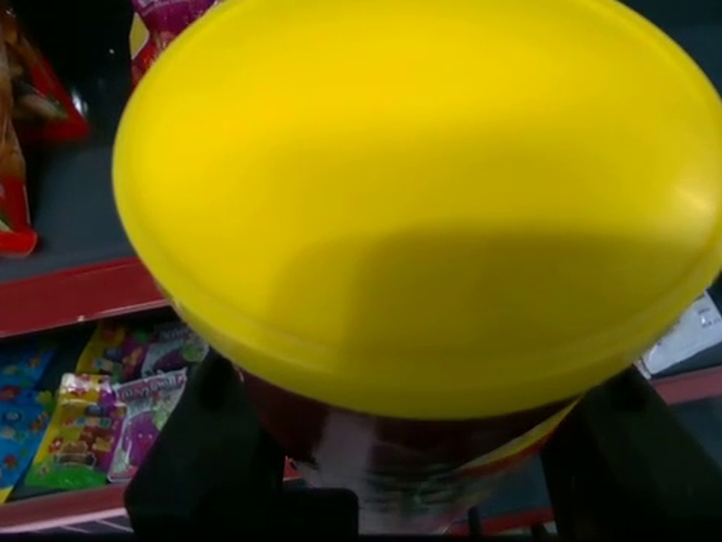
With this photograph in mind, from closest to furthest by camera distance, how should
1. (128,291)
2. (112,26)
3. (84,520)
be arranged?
(128,291)
(112,26)
(84,520)

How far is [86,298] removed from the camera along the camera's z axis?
1.067ft

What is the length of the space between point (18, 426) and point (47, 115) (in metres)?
0.495

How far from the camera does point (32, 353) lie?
0.776m

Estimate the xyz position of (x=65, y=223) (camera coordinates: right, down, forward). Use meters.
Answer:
(-0.214, -0.034, 0.356)

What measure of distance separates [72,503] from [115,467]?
0.071 m

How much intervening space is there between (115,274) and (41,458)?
50.7 cm

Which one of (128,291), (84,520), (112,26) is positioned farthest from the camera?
(84,520)

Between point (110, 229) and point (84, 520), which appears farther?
point (84, 520)

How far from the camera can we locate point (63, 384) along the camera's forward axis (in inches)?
28.21

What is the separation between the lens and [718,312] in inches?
26.46

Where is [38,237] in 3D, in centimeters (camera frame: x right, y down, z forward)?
(-22.9, -2.4, 34.9)

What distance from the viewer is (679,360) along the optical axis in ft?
2.108

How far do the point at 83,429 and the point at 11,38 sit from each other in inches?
19.63

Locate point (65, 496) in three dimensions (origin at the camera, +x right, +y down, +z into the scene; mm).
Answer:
(-389, 296, 639)

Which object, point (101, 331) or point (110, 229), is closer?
point (110, 229)

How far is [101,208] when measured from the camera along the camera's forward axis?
14.24 inches

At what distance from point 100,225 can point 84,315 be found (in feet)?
0.215

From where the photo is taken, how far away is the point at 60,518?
63.8 centimetres

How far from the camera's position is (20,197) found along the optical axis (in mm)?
357

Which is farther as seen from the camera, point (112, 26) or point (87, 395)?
point (87, 395)

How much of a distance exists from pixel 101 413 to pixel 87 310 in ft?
1.433

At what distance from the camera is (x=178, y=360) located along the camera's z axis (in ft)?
2.443
